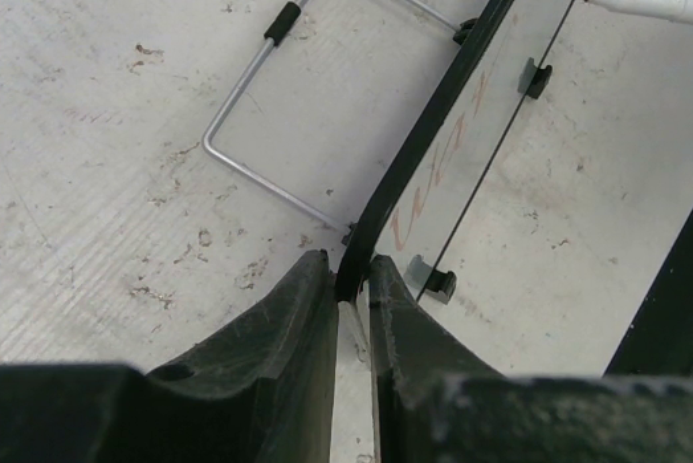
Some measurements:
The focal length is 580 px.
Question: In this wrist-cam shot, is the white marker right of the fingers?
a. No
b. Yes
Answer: b.

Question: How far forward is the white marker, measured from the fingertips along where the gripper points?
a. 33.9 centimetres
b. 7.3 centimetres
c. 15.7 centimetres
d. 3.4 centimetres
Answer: b.

